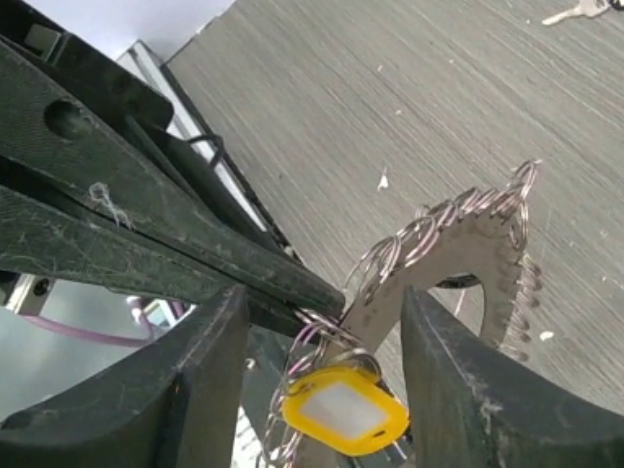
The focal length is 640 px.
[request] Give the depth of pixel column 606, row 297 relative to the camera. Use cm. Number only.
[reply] 43.9
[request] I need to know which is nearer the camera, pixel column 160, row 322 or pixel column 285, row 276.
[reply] pixel column 285, row 276
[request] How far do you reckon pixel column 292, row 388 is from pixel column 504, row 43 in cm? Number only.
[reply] 47.1
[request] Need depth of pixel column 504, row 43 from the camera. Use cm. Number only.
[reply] 55.1
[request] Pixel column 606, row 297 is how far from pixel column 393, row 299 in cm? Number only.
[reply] 32.0
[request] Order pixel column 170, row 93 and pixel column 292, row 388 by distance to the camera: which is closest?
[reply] pixel column 292, row 388
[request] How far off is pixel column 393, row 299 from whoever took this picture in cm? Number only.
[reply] 17.8
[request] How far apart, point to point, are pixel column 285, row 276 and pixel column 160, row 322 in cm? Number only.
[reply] 47.4
